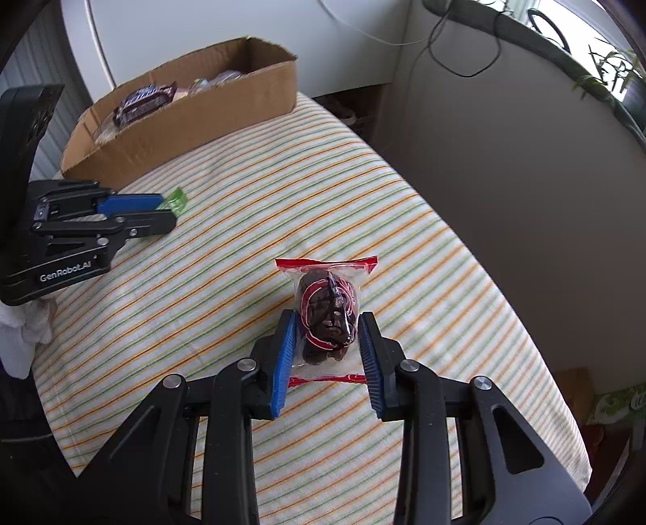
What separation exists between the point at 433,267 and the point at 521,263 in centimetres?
50.0

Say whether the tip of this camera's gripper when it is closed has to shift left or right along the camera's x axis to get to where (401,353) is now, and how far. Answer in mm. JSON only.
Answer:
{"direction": "right", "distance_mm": 29}

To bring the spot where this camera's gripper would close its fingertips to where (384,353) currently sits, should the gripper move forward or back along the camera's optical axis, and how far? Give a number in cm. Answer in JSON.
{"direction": "back", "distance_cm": 4.2}

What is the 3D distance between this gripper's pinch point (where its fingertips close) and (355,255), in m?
0.057

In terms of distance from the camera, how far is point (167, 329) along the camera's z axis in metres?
0.137

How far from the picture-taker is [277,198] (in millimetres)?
185

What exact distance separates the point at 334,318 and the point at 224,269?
0.090 meters

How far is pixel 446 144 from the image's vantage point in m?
0.506

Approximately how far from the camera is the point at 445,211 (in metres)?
0.624

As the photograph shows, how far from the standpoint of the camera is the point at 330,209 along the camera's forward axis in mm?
183

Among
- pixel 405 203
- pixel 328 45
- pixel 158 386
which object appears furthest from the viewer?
pixel 328 45

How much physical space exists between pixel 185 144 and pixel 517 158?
56.0cm

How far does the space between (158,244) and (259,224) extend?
8.5 cm

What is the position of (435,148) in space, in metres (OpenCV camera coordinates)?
(0.280, -0.273, 0.543)

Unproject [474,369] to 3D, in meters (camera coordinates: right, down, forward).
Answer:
(0.102, 0.077, 0.134)

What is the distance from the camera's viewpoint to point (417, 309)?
6.00 inches

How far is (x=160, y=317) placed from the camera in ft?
0.461

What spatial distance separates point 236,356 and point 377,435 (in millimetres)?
98

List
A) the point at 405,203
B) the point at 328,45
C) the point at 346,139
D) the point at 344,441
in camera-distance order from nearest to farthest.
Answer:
the point at 344,441, the point at 405,203, the point at 346,139, the point at 328,45

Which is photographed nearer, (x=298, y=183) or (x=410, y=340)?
(x=410, y=340)

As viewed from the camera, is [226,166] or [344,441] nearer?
[344,441]

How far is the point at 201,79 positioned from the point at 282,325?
333 mm

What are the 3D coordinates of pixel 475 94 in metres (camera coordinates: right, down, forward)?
(0.313, -0.335, 0.363)

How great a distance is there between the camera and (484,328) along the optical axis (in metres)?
0.147

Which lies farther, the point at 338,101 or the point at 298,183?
the point at 338,101

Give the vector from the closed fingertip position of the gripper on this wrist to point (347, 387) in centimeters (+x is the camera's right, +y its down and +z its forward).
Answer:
(1.2, 4.0, 0.1)

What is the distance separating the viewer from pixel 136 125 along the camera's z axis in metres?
0.142
